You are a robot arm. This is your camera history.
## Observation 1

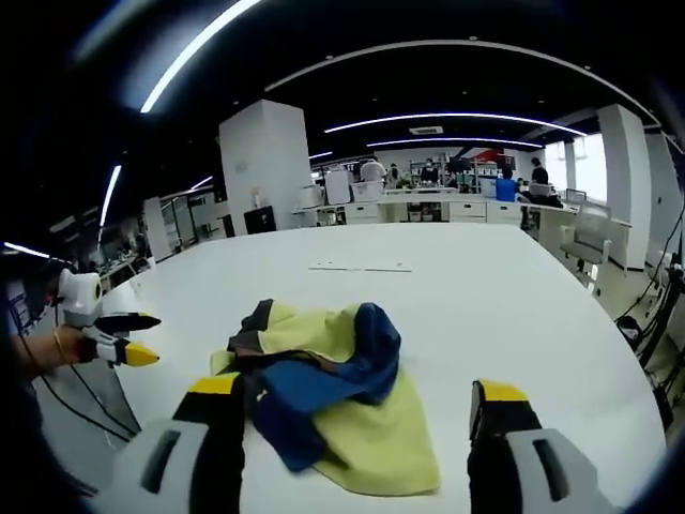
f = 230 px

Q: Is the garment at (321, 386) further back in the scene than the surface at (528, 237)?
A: no
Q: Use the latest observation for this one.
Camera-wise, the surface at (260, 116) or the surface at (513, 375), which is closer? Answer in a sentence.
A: Of the surface at (260, 116) and the surface at (513, 375), the lower depth value goes to the surface at (513, 375).
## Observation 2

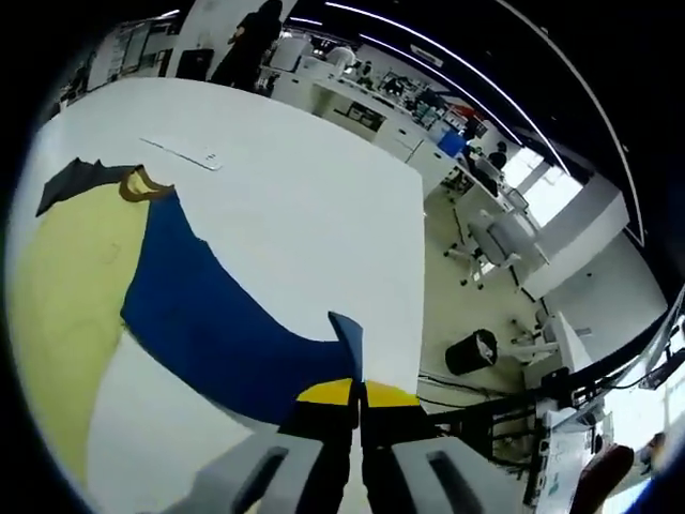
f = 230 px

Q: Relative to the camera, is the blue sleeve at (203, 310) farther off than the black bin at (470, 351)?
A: no
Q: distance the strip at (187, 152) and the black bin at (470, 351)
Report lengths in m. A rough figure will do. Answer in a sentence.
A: A straight line from the strip at (187, 152) to the black bin at (470, 351) would be 1.58m long.
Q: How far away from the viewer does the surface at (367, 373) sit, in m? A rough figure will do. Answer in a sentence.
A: From where the picture was taken, the surface at (367, 373) is about 0.25m away.
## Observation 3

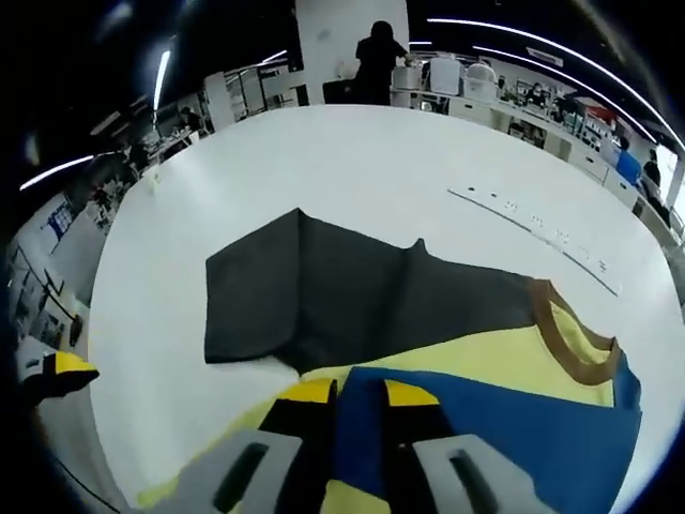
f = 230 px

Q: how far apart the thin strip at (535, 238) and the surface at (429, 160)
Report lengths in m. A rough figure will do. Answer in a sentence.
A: A string stretched from the thin strip at (535, 238) to the surface at (429, 160) would measure 0.23m.
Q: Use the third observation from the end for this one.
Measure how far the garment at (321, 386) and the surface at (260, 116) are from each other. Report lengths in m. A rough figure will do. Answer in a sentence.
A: The actual distance between the garment at (321, 386) and the surface at (260, 116) is close to 3.38m.
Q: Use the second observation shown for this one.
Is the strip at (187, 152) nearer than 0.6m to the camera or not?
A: yes
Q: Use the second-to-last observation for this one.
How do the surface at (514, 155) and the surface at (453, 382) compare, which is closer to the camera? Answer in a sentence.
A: Measured from the camera, the closer of the surface at (514, 155) and the surface at (453, 382) is the surface at (453, 382).
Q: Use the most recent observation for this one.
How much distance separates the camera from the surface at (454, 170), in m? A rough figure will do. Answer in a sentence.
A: The depth at the surface at (454, 170) is 0.31m.
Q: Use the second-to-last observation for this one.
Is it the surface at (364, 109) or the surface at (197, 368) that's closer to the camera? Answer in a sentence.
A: In the depth comparison of the surface at (364, 109) and the surface at (197, 368), the closer one is the surface at (197, 368).
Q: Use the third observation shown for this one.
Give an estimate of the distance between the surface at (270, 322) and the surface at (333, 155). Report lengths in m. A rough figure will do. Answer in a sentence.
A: The actual distance between the surface at (270, 322) and the surface at (333, 155) is close to 0.34m.
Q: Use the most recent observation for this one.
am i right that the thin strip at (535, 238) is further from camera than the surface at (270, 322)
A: yes
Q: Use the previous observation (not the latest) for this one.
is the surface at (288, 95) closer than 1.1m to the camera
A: no
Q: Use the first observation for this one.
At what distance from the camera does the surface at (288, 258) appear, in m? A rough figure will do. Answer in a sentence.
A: Looking through the camera, the surface at (288, 258) is about 0.75m away.
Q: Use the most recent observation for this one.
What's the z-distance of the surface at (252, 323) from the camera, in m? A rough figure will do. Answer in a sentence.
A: The z-distance from the camera to the surface at (252, 323) is 0.16m.
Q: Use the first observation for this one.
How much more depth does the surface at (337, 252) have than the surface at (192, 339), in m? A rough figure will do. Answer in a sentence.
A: The depth of the surface at (337, 252) exceeds that of the surface at (192, 339) by 0.38m.
